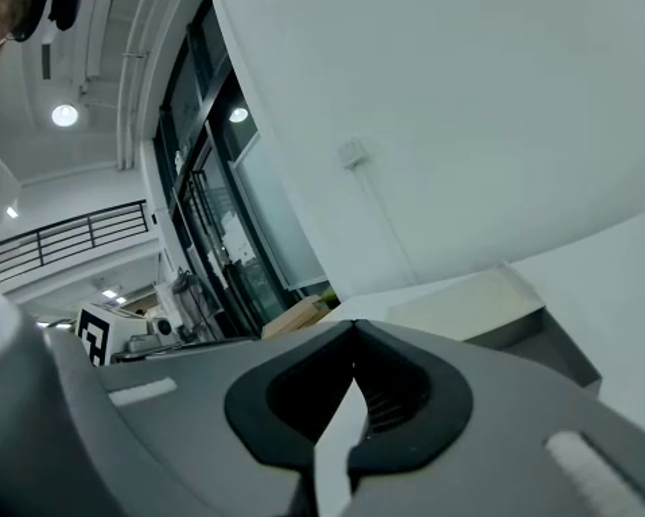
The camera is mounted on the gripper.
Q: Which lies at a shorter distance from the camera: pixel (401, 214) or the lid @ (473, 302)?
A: lid @ (473, 302)
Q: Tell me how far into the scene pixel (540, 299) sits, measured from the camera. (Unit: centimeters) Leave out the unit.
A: 16.8
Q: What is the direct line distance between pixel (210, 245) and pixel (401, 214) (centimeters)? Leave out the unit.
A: 231.0
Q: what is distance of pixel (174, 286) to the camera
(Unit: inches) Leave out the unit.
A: 106.7
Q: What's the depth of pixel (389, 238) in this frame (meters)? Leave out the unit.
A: 0.677
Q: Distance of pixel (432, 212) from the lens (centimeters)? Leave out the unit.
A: 54.9
